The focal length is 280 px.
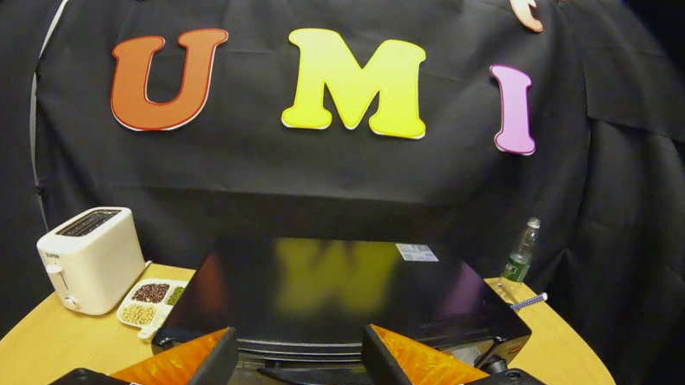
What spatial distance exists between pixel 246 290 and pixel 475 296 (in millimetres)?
208

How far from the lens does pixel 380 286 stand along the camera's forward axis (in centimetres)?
23.4

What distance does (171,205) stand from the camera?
0.511m

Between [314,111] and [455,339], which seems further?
[314,111]

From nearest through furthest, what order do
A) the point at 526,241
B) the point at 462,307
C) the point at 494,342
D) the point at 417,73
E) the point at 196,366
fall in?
the point at 196,366
the point at 494,342
the point at 462,307
the point at 526,241
the point at 417,73

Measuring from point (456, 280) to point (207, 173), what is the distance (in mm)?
495

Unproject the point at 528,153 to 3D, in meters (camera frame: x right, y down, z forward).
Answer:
(0.524, -0.133, 0.646)

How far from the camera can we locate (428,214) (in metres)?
0.630

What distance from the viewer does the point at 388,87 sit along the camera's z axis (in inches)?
22.07

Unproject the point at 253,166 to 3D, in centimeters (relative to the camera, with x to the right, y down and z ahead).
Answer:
(-17.7, -6.3, 53.9)

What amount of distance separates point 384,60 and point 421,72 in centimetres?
9.2

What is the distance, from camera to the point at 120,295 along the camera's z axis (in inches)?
12.69

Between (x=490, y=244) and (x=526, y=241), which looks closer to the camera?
(x=526, y=241)

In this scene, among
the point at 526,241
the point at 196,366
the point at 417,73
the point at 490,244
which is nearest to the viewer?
the point at 196,366

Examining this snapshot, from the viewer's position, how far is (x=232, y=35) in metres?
0.467

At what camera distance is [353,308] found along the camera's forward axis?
7.77 inches

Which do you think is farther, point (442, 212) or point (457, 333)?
point (442, 212)

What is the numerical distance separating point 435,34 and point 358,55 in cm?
23.1

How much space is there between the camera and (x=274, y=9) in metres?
0.475

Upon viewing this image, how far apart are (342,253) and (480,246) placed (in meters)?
0.557

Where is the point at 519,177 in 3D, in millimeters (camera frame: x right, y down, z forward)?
(500, -59, 666)

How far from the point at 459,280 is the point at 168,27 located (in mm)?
743

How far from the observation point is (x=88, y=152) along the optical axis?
1.399ft
